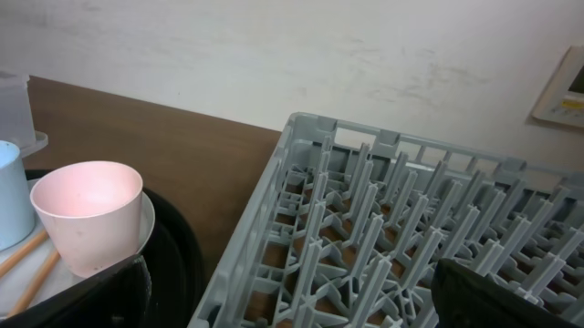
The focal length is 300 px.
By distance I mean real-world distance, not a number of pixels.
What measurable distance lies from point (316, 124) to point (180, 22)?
352mm

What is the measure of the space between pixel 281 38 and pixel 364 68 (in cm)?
16.5

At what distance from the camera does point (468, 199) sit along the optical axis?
418 mm

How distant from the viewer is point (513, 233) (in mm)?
329

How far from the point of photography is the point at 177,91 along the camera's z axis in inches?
25.13

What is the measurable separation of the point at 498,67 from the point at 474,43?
6.3 centimetres

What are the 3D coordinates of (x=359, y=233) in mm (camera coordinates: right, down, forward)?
(82, 82, 344)

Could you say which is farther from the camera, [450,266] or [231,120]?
[231,120]

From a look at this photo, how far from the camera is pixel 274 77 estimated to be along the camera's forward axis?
588mm

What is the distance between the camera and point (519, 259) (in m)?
0.363

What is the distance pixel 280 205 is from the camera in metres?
0.391

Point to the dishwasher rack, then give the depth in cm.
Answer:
[383, 246], 35.4 cm

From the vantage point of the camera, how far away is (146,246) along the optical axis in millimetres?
303

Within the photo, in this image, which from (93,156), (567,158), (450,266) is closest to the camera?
(450,266)

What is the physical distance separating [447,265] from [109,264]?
263 mm

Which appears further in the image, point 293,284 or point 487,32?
point 487,32

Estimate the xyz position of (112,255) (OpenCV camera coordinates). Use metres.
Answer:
(-0.147, 0.077, 0.245)

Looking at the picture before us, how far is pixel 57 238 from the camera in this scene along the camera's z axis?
221 mm
